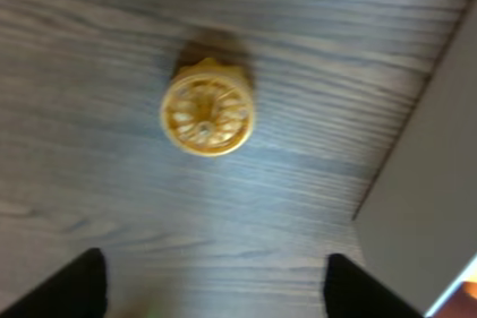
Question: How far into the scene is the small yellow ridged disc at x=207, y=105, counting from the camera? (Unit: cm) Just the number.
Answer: 19

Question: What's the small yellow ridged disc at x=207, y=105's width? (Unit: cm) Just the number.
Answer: 5

